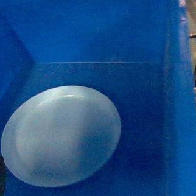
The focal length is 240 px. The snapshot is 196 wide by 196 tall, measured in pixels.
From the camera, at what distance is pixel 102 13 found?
0.434 m

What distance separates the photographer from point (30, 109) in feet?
1.397

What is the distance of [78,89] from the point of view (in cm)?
43.9

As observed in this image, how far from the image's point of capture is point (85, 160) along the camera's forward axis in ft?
1.144

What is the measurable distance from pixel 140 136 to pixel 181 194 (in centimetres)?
24.0

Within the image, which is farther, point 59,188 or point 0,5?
point 0,5

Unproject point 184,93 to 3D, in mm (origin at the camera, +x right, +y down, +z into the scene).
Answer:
(68, -3, 199)

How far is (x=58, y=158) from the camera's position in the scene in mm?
361

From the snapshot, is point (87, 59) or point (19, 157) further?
point (87, 59)

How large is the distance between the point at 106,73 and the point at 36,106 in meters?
0.152

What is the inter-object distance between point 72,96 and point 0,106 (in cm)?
14.4

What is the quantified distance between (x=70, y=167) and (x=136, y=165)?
93mm

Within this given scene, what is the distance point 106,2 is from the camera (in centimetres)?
41.8

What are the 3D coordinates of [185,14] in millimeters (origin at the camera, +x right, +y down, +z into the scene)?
(100, -96, 293)

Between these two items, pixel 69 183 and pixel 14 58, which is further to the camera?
pixel 14 58

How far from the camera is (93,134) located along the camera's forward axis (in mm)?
381

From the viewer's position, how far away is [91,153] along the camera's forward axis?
1.165ft
